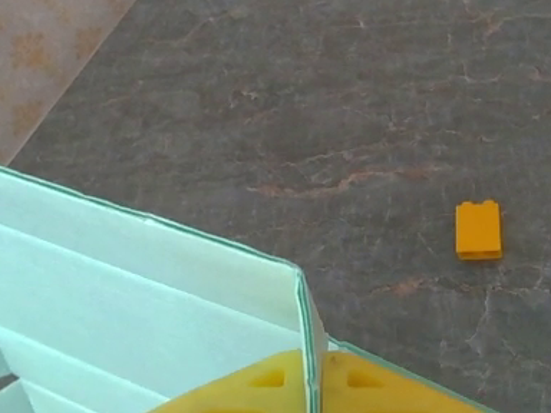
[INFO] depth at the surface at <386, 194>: 47 centimetres
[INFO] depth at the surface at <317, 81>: 57 centimetres
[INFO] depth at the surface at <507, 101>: 46 centimetres
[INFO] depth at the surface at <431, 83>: 50 centimetres
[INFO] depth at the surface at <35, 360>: 23 centimetres
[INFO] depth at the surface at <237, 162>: 56 centimetres
